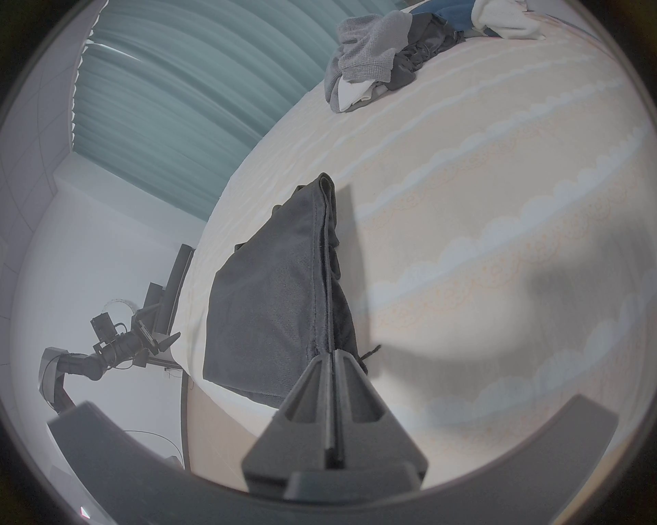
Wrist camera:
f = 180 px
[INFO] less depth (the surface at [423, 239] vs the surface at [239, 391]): the surface at [423, 239]
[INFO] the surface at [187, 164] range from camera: 58.6 inches
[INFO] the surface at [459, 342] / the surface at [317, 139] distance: 14.6 inches
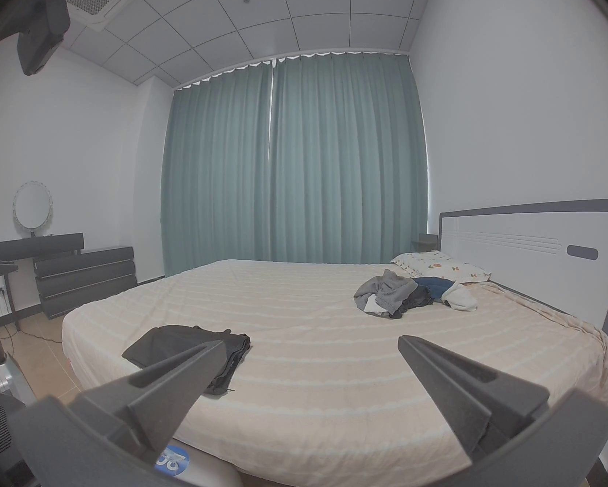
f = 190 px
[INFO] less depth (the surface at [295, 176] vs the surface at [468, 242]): the surface at [468, 242]
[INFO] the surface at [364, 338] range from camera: 19.8 inches
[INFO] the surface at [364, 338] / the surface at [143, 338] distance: 25.3 inches
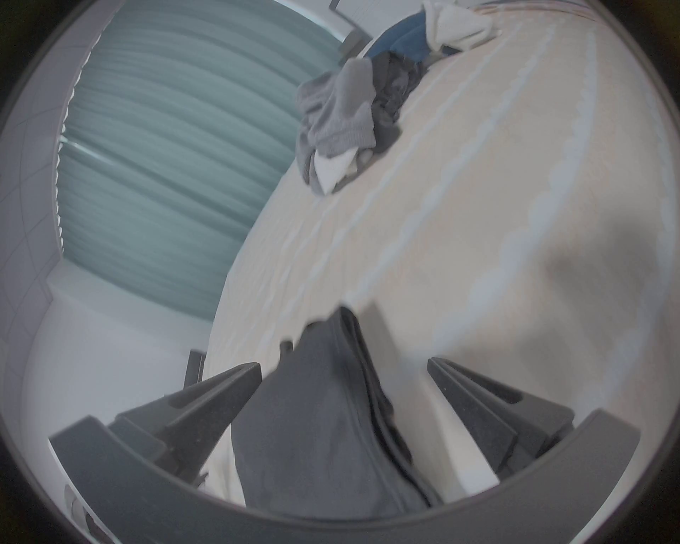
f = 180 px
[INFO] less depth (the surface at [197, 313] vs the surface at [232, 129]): the surface at [232, 129]
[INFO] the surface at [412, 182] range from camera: 6.0 inches
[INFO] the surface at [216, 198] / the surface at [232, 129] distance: 22.7 inches
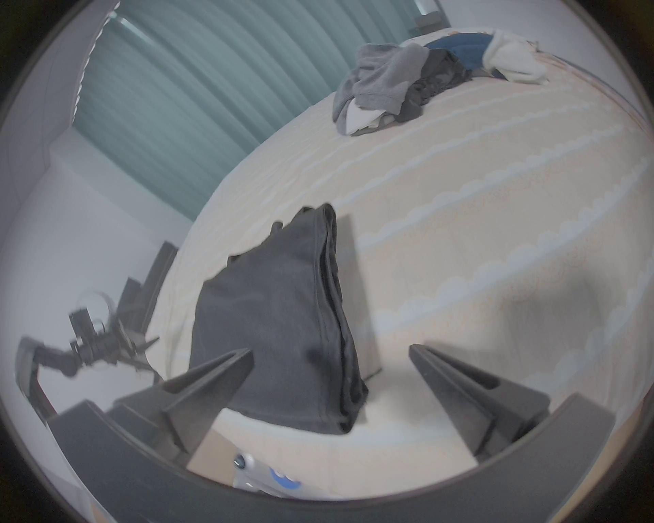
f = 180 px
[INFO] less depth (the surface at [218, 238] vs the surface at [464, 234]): the surface at [464, 234]
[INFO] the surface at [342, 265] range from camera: 6.7 inches
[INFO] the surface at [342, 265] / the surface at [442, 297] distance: 3.7 inches
